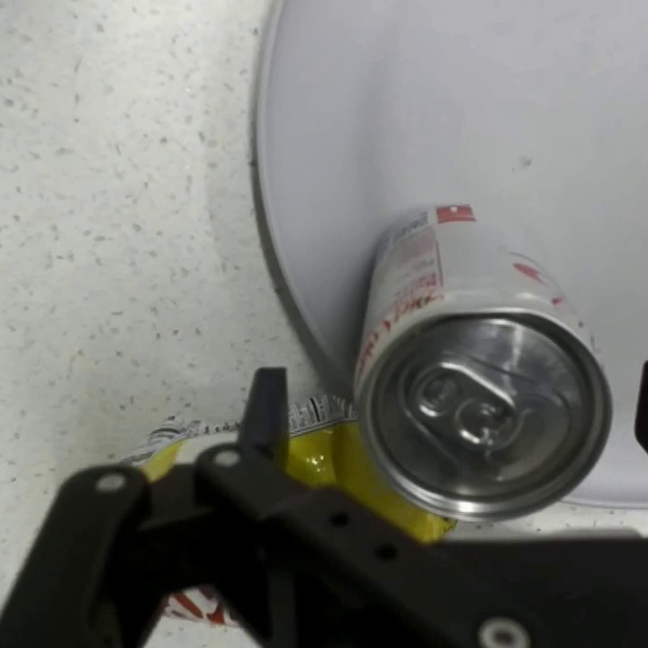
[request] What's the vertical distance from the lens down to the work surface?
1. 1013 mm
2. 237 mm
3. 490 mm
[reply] 2.
